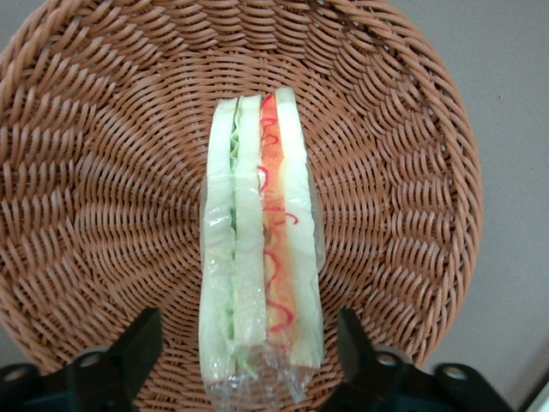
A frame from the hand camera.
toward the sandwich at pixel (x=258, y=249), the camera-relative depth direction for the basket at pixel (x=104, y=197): closer
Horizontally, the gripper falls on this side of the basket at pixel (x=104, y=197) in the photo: right
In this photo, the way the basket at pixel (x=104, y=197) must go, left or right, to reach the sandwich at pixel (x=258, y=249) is right.
